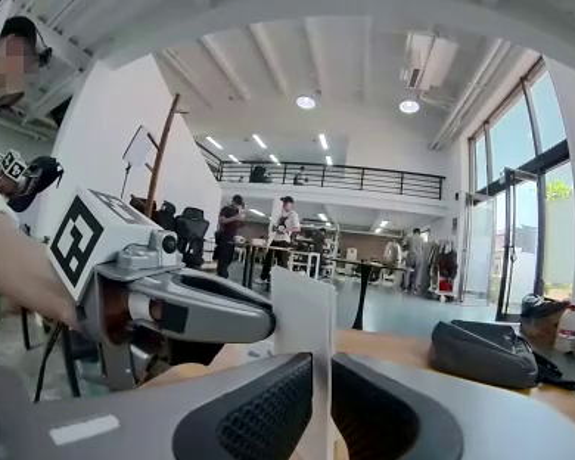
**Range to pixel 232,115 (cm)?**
664.4 centimeters.

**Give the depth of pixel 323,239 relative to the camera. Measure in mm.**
5864 millimeters.

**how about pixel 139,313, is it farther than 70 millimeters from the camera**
Yes.

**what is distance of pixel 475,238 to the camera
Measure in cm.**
378.9 centimeters.

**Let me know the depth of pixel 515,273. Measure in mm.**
2241 millimeters.

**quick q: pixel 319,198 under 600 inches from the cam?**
Yes.

